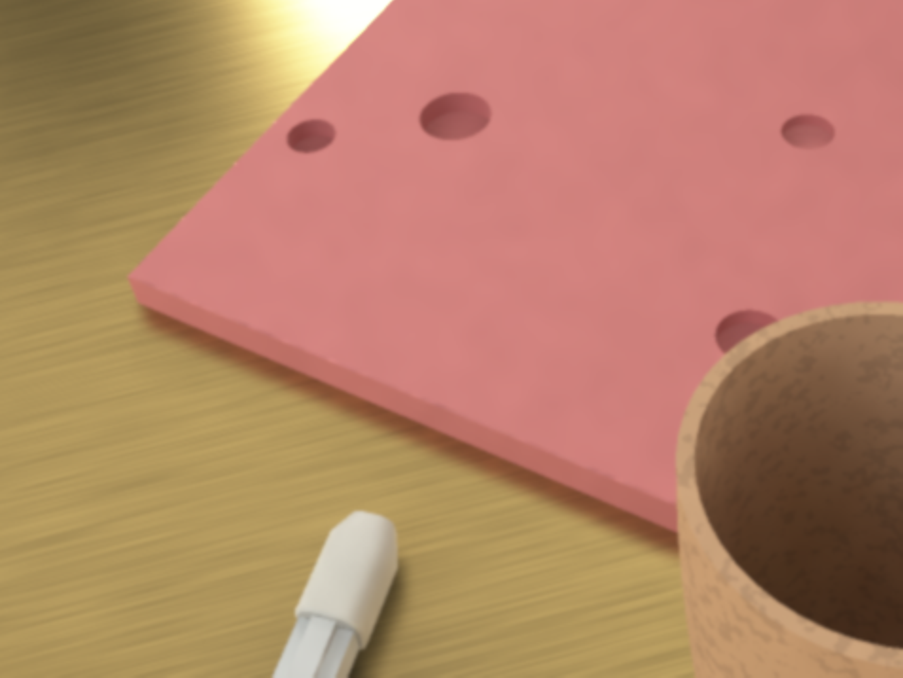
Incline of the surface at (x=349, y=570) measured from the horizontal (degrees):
2
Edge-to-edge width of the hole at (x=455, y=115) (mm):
19
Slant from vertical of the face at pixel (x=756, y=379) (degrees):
1
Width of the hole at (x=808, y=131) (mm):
13
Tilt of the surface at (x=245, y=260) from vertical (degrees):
90
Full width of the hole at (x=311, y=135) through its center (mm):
13
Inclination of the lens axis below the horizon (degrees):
49
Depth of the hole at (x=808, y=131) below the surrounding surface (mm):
3
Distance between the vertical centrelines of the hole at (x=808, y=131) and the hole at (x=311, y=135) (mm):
127
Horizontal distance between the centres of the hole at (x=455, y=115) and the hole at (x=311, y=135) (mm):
38
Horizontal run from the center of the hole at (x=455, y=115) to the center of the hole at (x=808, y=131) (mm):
89
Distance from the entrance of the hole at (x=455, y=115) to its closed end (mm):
6
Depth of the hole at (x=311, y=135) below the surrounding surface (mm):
6
